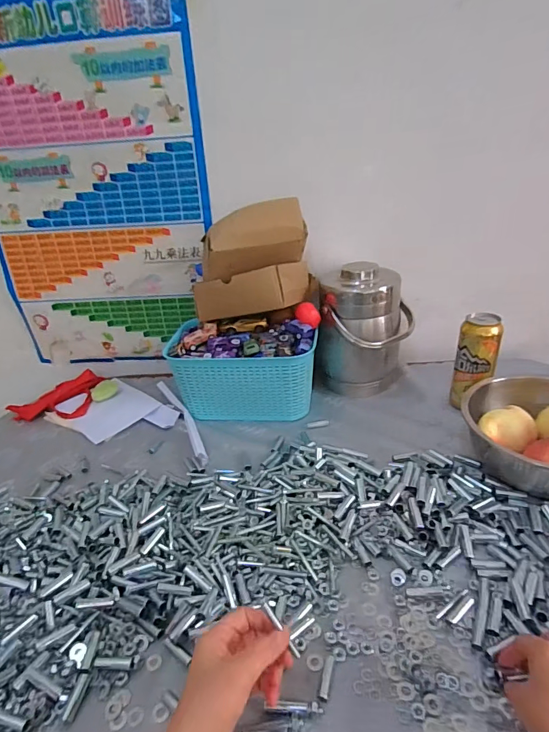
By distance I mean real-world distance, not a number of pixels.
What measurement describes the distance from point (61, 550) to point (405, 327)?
682mm

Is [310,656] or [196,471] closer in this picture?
[310,656]

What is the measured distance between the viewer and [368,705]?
37.0cm

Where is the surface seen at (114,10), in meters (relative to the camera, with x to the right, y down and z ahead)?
(-0.256, -0.562, 0.716)

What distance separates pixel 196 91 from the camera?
773mm

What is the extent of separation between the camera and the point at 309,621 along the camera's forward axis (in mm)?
440

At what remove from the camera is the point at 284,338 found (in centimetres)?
75.6

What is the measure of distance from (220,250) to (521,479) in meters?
0.56

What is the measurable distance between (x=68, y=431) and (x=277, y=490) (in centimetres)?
47.5

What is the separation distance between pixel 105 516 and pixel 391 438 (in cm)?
46.1

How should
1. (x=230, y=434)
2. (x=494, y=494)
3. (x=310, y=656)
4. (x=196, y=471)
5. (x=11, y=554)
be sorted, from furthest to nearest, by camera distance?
(x=230, y=434) > (x=196, y=471) > (x=494, y=494) > (x=11, y=554) > (x=310, y=656)

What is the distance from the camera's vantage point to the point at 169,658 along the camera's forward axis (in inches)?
16.43

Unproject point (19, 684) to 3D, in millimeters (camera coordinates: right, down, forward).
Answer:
(-251, 313, 386)

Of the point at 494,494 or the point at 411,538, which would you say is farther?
the point at 494,494

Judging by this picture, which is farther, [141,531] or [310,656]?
[141,531]

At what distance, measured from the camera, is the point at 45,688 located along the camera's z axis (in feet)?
1.28

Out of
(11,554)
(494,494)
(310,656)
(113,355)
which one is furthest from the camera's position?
(113,355)

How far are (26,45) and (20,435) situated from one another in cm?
68.3

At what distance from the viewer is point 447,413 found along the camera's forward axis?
0.77 meters

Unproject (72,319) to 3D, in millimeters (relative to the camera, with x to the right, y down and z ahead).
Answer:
(-462, -105, 968)

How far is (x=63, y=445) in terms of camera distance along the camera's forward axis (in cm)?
77.9

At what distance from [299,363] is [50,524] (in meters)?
0.45

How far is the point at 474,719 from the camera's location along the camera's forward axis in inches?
13.99
